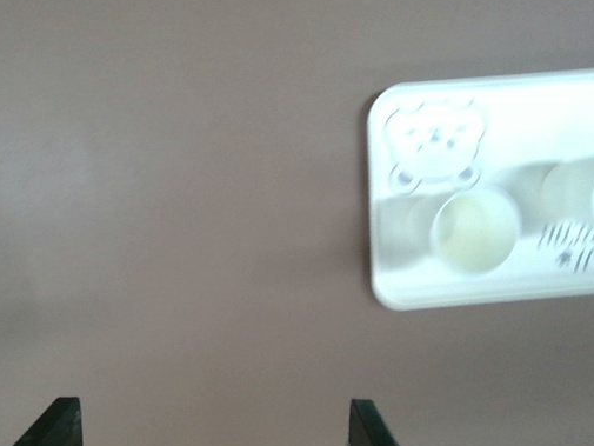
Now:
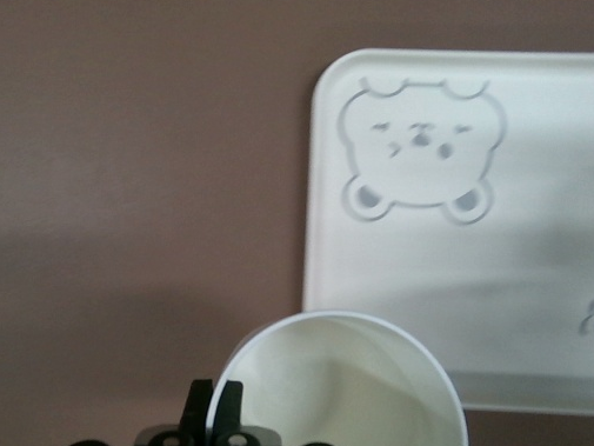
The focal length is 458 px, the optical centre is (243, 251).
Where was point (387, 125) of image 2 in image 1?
[413, 131]
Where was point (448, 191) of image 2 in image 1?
[454, 168]
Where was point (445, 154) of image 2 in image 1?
[450, 146]
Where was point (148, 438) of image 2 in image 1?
on the gripper
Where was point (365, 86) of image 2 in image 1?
[397, 107]
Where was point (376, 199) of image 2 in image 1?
[410, 178]
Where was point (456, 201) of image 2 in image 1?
[460, 175]
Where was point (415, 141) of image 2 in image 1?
[432, 139]
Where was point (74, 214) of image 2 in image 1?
[215, 210]
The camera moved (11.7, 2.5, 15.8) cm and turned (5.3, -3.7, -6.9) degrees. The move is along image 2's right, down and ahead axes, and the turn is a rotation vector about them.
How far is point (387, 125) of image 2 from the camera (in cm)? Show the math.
In image 1: (413, 131)
Lens distortion: small
Without the rotation = (413, 131) rotated by (-5.3, 3.7, 6.9) degrees = (455, 196)
Parallax in y = 196 - 125 = 71 px
Pixels from centre = 196 - 251 = -55 px
Depth = (focal length × move down - pixels from centre × move ahead) / parallax = (458 × 2.5 - (-55) × 15.8) / 71 = (1145 - (-869)) / 71 = 2014 / 71 = 28.4 cm
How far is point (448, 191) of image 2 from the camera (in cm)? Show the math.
In image 1: (454, 168)
Lens distortion: small
Without the rotation = (454, 168) rotated by (-5.3, 3.7, 6.9) degrees = (495, 237)
Parallax in x = 495 - 448 = 47 px
Pixels from centre = 495 - 243 = 252 px
Depth = (focal length × move right - pixels from centre × move ahead) / parallax = (458 × 11.7 - 252 × 15.8) / 47 = (5358.6 - 3981.6) / 47 = 1377 / 47 = 29.3 cm
